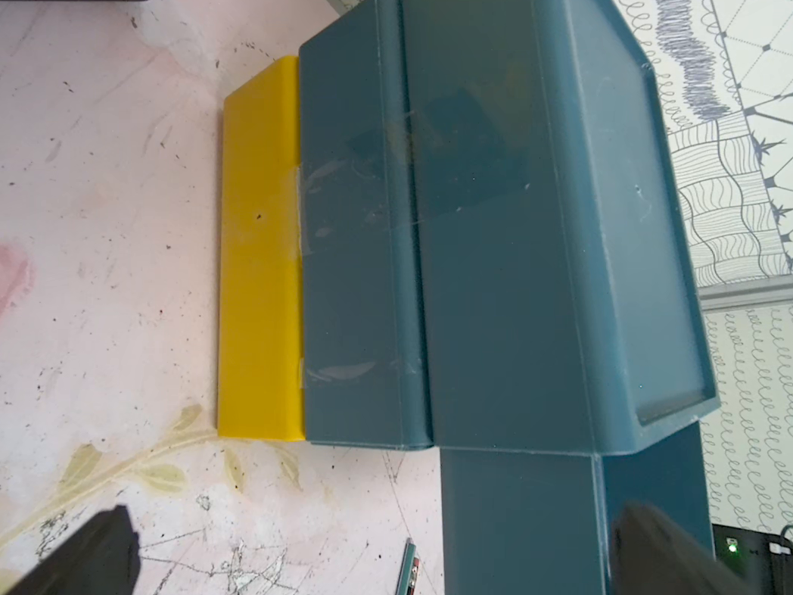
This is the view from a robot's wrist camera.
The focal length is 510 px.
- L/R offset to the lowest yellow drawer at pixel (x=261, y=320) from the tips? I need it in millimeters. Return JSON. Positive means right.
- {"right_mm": -61}
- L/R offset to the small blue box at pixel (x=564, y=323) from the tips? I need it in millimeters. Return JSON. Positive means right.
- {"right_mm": 63}
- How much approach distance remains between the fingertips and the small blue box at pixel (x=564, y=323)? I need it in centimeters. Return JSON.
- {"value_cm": 7.9}
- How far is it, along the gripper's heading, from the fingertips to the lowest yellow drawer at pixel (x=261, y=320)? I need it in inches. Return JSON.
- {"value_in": 6.5}
